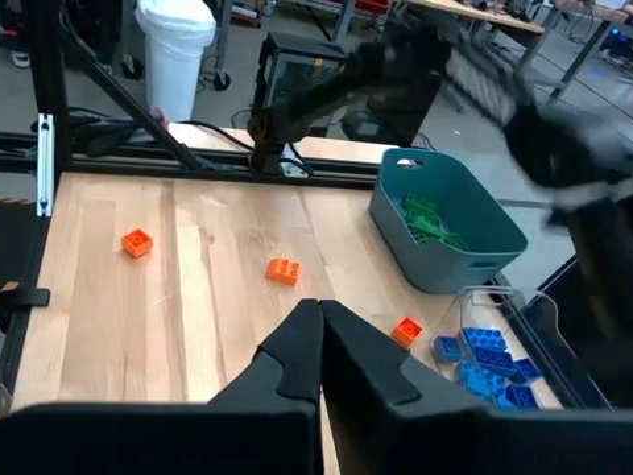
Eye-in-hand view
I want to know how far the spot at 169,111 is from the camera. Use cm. 218.7 centimeters.
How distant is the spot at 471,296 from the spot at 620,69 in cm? 572.1 centimeters.
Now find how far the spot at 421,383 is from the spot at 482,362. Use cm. 61.6 centimeters.
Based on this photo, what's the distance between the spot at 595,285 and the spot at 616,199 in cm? 6.7 centimeters.
